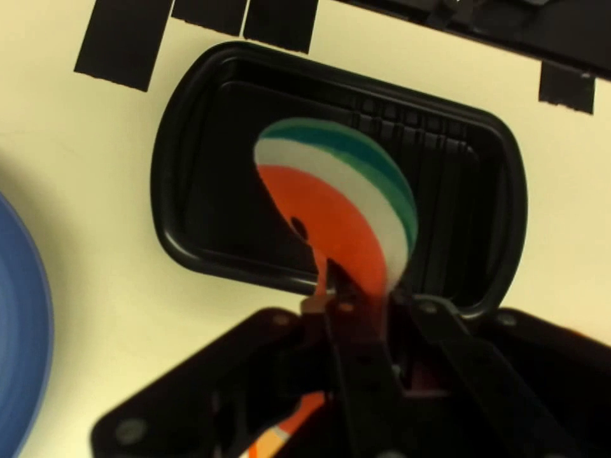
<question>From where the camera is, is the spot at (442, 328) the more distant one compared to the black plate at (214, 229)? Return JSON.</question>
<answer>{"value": false}</answer>
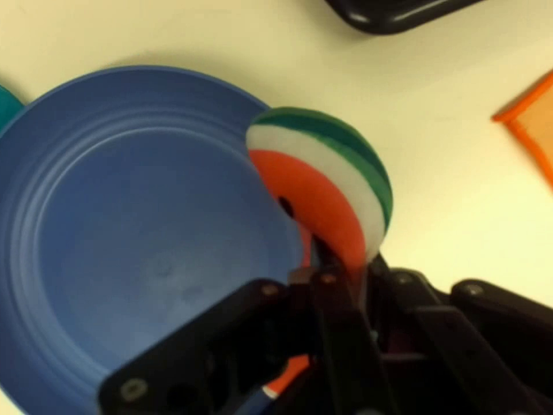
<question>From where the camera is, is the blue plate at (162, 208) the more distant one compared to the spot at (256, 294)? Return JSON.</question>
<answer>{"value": true}</answer>
